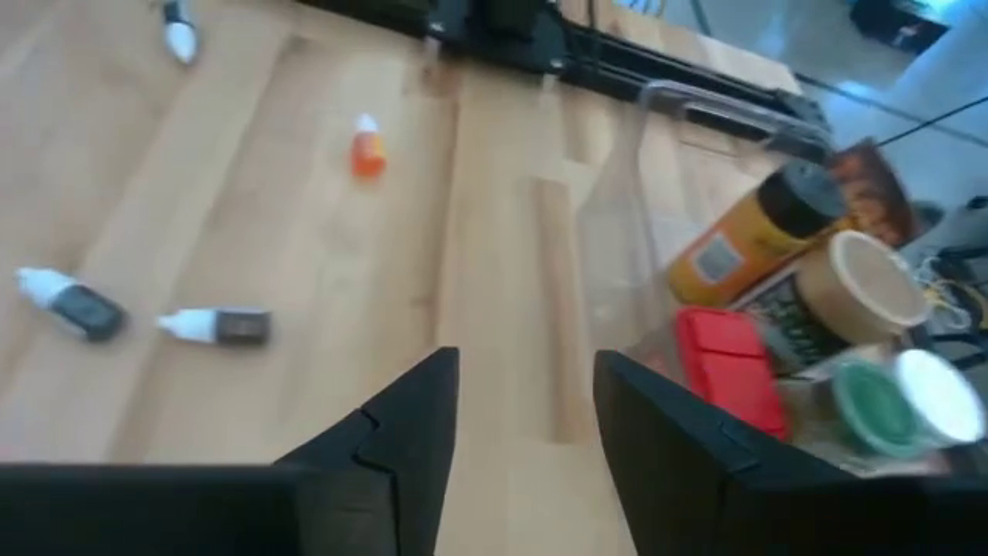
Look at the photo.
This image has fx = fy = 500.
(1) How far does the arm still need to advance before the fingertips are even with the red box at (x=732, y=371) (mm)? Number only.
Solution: 107
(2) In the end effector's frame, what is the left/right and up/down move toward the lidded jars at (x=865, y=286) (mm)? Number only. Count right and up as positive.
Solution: (178, -34)
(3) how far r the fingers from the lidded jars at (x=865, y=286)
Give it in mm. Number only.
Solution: 228
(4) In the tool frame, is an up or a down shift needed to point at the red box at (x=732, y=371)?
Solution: down
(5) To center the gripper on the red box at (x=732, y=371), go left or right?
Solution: right
